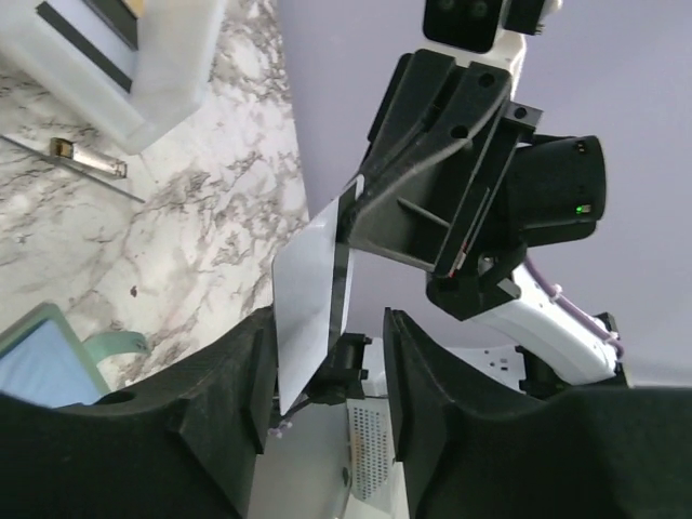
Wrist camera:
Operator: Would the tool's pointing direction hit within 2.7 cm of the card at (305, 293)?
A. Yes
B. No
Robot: A
